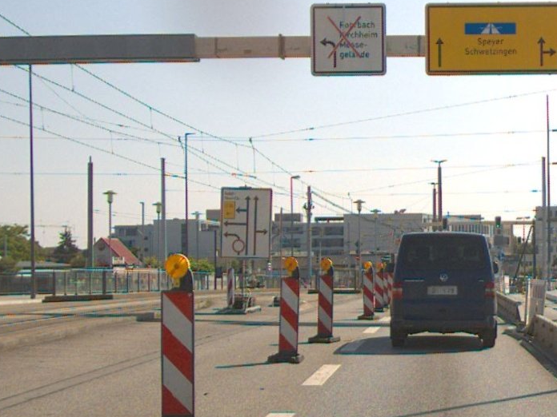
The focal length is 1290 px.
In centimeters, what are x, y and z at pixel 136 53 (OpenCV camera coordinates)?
(-413, -437, 3928)

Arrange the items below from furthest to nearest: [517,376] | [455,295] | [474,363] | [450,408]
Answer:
[455,295] > [474,363] > [517,376] > [450,408]

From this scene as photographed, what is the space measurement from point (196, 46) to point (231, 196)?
440 cm

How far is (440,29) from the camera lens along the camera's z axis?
38.0 meters

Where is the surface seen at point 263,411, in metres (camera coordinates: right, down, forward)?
(-0.15, 1.93, 12.96)

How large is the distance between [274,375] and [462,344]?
264 inches

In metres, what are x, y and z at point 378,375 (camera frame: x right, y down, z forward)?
(1.30, 2.08, 16.79)

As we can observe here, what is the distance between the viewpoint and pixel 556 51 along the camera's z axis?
3746 centimetres

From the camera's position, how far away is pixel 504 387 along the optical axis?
15150mm

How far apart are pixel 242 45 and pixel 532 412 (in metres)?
27.3

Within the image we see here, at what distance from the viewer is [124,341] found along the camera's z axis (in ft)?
78.3

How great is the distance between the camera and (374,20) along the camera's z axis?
38.2m

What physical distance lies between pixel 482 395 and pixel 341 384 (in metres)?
2.21

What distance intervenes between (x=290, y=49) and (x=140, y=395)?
25139 mm

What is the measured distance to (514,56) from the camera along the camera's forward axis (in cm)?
3761

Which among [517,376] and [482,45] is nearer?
[517,376]

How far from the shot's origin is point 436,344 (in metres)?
23.0

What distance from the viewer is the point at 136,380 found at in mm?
16470

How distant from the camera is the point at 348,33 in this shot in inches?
1508

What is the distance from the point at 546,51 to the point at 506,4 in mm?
1786

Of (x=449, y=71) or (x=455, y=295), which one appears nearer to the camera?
(x=455, y=295)

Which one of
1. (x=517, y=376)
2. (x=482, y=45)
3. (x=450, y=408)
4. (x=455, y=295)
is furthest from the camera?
(x=482, y=45)

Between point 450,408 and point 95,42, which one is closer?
point 450,408
